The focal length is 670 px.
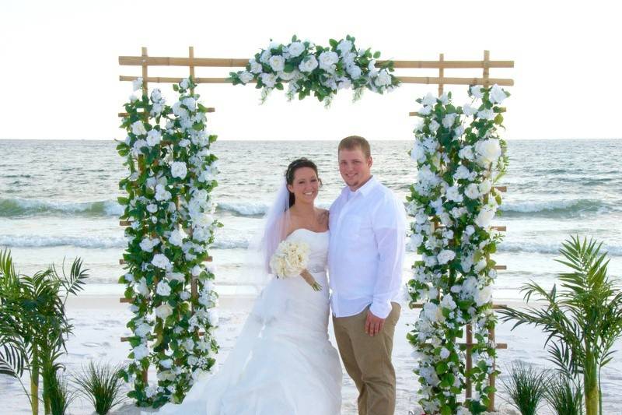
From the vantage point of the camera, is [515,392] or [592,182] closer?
[515,392]

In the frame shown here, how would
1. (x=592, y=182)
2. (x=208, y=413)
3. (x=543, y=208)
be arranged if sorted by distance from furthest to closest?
(x=592, y=182)
(x=543, y=208)
(x=208, y=413)

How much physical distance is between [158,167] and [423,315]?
2.28 meters

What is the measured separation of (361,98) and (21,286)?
9.13 feet

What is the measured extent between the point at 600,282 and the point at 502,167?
1030 mm

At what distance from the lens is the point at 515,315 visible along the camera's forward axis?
14.9 ft

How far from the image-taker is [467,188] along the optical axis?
15.5 ft

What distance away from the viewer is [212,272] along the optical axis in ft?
17.2

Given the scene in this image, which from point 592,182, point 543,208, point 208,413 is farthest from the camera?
point 592,182

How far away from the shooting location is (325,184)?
855 inches

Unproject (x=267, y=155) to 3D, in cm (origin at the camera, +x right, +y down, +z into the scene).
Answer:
(-203, -241, 3077)

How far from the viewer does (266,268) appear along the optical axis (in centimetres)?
474

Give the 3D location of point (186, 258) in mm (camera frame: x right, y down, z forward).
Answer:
(-941, 384, 5047)

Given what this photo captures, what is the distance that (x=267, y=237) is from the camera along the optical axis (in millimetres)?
4707

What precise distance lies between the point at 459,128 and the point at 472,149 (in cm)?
18

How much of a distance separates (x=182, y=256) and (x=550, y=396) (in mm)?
3097

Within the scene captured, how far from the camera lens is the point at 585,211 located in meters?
18.5

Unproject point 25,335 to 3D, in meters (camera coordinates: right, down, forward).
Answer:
(-1.94, 0.87, 4.52)

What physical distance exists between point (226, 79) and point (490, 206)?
2.13 metres

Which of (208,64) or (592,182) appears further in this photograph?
(592,182)

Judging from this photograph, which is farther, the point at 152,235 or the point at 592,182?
the point at 592,182

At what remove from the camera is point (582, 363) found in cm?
453

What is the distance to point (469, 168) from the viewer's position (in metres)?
4.80
